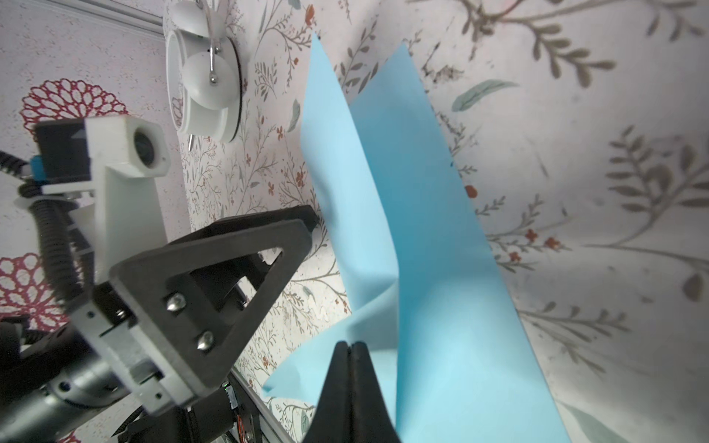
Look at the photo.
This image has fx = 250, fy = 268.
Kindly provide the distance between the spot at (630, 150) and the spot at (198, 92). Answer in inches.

The Euclidean distance from the spot at (630, 150) to the spot at (198, 92) measures 12.0in.

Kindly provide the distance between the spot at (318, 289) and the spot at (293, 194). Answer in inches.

The Euclidean distance from the spot at (318, 289) to the spot at (293, 194) measures 3.2in.

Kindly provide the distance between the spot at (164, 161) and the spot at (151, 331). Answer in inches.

The Euclidean distance from the spot at (164, 161) to the spot at (151, 331) measures 4.1in.

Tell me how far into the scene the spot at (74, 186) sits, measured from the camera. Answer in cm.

The camera is separated from the spot at (74, 186) by 12.4cm.

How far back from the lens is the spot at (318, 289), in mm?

In camera coordinates, the spot at (318, 289) has a depth of 207mm.

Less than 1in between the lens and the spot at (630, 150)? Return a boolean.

false

